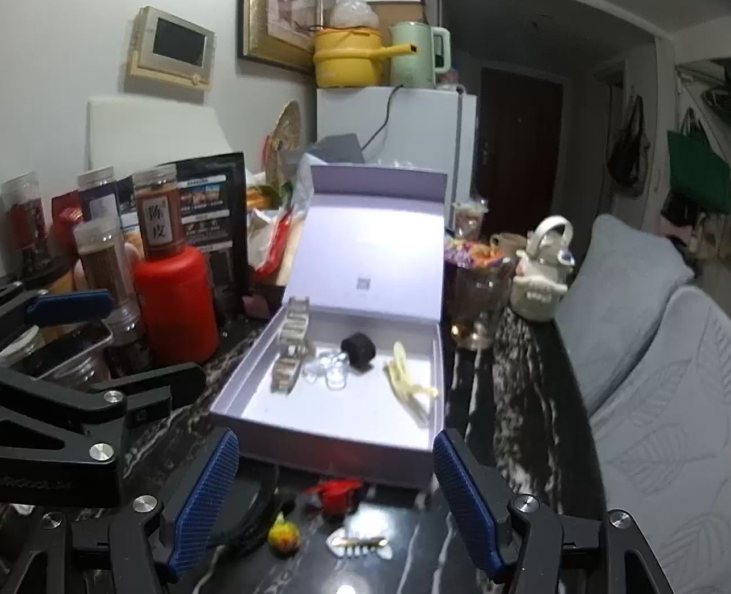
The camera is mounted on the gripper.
Relative to the camera, the spot at pixel (500, 228) is deeper than the white fishbone clip near (358, 545) by 3482mm.
Relative to the camera, the spot at pixel (326, 310) is deeper than the red clip near (337, 491) by 224mm.
Relative to the camera, the spot at pixel (343, 40) is deeper than the spot at pixel (375, 218) by 320mm.
Relative to the camera, the spot at pixel (453, 525) is deeper than the spot at pixel (311, 560) by 37mm.
The straight-line distance between the red clip near (337, 491) and the spot at pixel (311, 560) is 67mm.
